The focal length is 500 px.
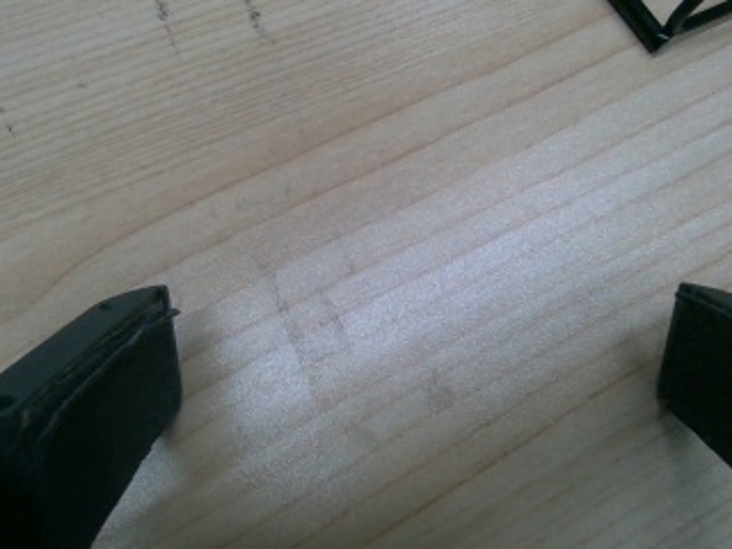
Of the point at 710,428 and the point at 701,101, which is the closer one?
the point at 710,428

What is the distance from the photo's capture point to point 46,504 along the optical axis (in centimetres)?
5.7

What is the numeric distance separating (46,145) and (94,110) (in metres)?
0.014

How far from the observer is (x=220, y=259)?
108 millimetres

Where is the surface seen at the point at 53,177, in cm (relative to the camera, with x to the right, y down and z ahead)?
(-7.2, -2.2, 11.4)

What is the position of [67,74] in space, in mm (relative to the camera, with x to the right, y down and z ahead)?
(-74, -50, 122)

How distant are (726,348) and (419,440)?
2.09 inches

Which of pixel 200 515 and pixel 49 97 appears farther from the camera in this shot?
pixel 49 97

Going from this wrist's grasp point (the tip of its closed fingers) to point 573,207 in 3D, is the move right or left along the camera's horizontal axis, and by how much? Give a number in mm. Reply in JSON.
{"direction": "right", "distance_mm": 36}

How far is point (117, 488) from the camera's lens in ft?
0.229

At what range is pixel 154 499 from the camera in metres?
0.095

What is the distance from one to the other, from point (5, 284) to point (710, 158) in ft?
0.523

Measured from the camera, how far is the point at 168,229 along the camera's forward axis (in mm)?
110

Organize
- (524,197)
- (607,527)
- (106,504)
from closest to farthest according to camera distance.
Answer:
1. (106,504)
2. (607,527)
3. (524,197)

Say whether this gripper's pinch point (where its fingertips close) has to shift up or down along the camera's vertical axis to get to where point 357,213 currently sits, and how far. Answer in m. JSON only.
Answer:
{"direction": "up", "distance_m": 0.021}

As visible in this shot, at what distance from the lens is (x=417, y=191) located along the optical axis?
0.112 meters

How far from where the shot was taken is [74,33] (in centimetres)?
12.6

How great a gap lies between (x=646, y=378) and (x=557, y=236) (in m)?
0.034

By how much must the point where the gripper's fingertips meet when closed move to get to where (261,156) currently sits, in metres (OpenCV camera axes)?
(-0.034, -0.035, 0.002)

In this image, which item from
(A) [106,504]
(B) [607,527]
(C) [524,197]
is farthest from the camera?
(C) [524,197]

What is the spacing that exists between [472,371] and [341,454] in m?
0.030

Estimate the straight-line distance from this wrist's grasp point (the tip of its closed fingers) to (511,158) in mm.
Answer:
41

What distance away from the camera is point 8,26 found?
126 millimetres

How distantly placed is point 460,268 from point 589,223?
0.030 meters

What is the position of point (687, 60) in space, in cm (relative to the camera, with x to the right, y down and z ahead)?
(7.9, -5.2, 12.1)

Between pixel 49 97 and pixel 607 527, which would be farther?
pixel 49 97

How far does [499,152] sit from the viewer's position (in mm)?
114
